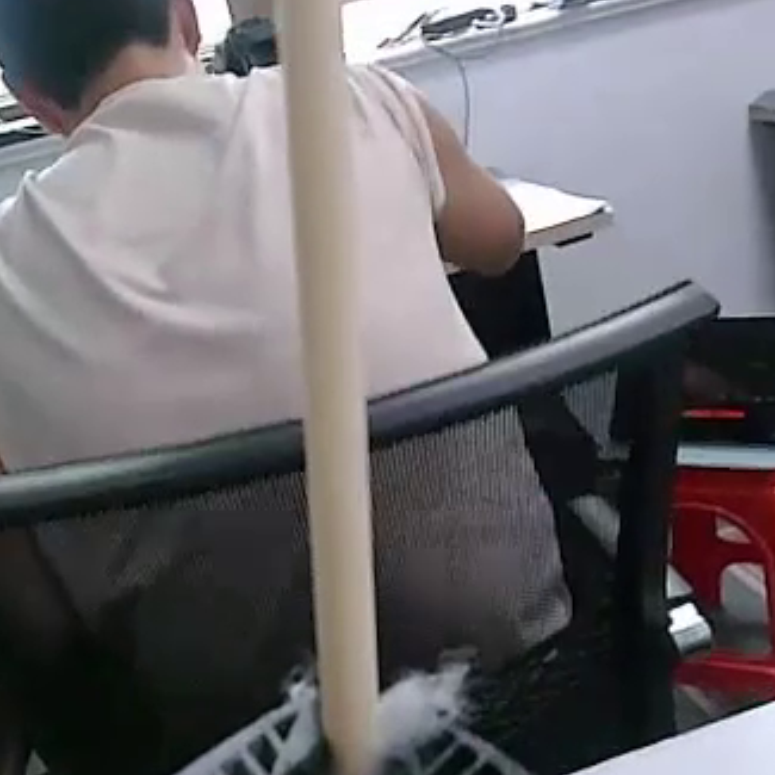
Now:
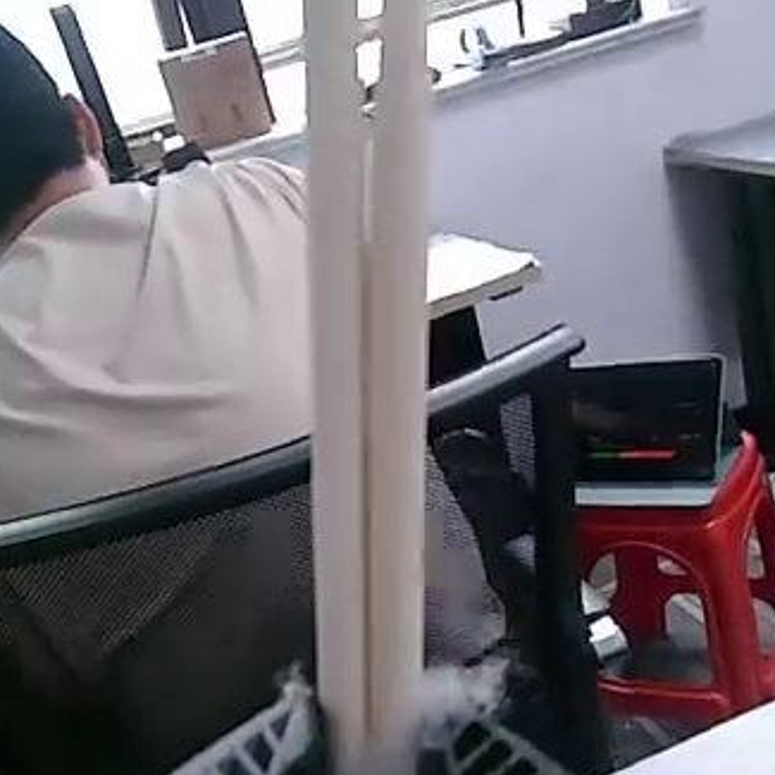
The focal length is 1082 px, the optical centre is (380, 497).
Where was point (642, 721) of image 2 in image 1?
[692, 692]
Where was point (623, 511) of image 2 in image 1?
[687, 471]
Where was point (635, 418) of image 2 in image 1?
[704, 376]
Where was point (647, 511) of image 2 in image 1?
[711, 474]
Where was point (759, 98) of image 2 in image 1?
out of view
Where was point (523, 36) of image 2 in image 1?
out of view
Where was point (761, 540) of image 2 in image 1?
out of view
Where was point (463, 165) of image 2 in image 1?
[536, 108]
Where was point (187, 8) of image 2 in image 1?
out of view
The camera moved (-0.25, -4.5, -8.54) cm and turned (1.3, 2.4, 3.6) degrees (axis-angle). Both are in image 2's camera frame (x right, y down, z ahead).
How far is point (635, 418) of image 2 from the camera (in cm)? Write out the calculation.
Match in image 1: (704, 376)
Lens distortion: small
With the camera's turn undone = (704, 376) rotated by (-1.3, -2.4, -3.6) degrees = (647, 384)
Shift in y = 384 − 418 = -34 px
Pixels from centre = 384 − 497 = -113 px
Depth = (focal length × move down − pixels from centre × move ahead) / shift = (1082 × (-4.5) − (-113) × (-8.54)) / (-34) = (-4869 − 965.02) / (-34) = -5834.02 / (-34) = 171.6 cm
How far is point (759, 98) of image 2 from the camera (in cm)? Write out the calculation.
Match in image 1: out of view, so can't triangulate
Depth by eye ≈ 241.0 cm
